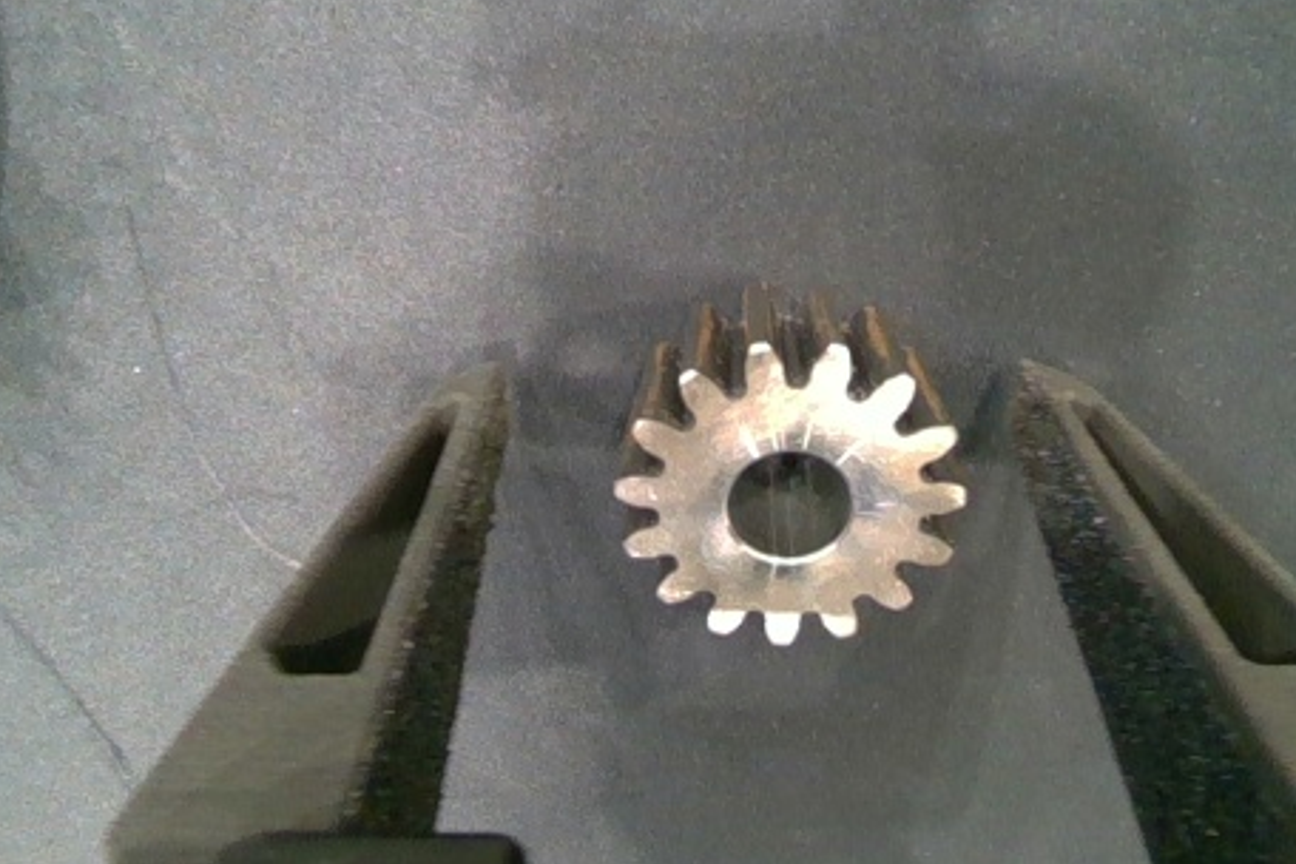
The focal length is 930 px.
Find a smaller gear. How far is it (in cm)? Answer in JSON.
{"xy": [788, 427], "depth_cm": 10.6}
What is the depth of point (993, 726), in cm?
15.6
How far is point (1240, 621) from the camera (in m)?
0.086
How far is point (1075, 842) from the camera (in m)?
0.167
